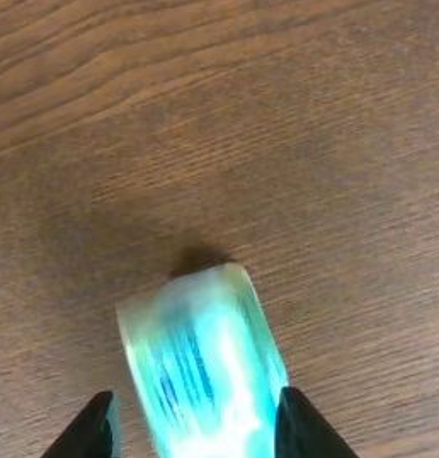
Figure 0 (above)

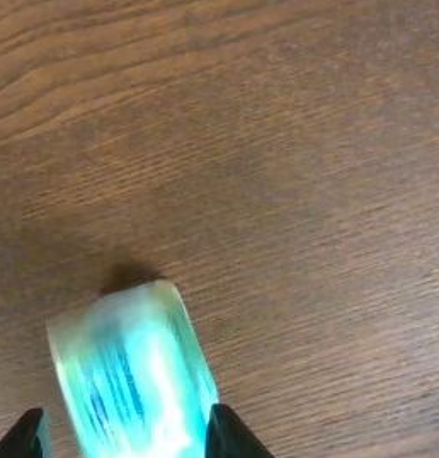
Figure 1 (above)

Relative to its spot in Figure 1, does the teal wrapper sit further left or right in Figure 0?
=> right
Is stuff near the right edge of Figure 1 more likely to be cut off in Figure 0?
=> yes
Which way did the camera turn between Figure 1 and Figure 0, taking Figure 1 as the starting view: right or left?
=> left
